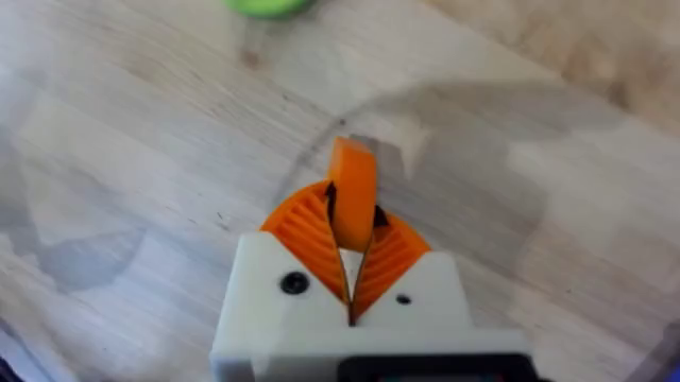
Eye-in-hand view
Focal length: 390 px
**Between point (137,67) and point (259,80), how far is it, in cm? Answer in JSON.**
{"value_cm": 9.7}

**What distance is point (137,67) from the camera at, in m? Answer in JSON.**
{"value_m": 0.296}

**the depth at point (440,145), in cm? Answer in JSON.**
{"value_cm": 27.7}

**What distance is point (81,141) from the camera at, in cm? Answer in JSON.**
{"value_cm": 31.4}

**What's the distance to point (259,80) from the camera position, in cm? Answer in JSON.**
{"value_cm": 28.5}

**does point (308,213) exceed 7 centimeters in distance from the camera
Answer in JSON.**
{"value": true}

